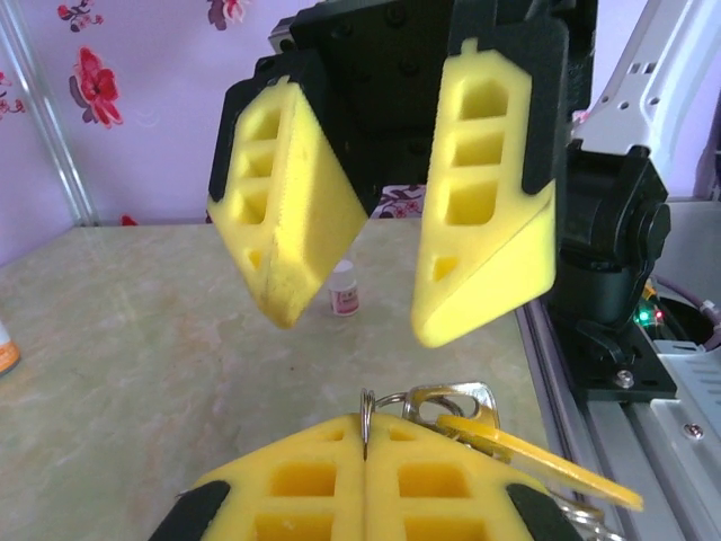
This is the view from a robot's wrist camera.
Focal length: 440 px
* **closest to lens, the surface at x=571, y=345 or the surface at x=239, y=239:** the surface at x=239, y=239
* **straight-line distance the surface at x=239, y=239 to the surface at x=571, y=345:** 327 mm
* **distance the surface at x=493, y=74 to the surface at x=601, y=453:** 280 mm
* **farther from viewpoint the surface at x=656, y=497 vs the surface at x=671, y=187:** the surface at x=671, y=187
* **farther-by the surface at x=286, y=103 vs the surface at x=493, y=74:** 24 mm
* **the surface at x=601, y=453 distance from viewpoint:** 285 mm
